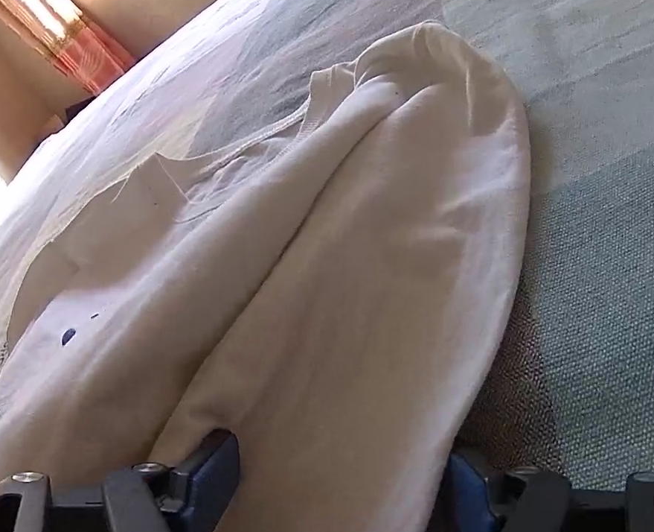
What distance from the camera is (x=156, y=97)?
777mm

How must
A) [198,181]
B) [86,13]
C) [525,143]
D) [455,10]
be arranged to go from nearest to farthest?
[525,143] < [455,10] < [198,181] < [86,13]

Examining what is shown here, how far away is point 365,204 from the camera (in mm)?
181

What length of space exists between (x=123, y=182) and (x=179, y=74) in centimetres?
43.8

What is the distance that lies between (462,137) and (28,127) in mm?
2957

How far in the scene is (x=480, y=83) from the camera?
217 mm

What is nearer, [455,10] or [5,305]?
[455,10]

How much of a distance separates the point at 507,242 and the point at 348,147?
2.77 inches

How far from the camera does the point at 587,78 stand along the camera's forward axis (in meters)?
0.22

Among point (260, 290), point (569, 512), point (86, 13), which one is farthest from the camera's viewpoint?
point (86, 13)

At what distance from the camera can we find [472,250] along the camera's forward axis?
16.6 cm

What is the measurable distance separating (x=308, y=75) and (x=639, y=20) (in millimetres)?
260

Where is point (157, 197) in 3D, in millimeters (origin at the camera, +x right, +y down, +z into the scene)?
(-129, -53, 408)

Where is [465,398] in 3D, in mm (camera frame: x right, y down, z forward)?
(35, 33, 136)

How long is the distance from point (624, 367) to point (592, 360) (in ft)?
0.03

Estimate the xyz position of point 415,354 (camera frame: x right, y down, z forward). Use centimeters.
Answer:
(2.5, 2.4, 15.1)

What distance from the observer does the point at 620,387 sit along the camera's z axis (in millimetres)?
130

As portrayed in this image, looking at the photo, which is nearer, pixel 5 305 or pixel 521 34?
pixel 521 34

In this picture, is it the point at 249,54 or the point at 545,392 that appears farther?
the point at 249,54

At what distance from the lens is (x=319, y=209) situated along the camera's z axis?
18.7 cm

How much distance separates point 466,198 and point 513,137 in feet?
0.15

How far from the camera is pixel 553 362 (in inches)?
5.82

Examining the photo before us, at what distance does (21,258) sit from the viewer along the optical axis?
2.253 feet
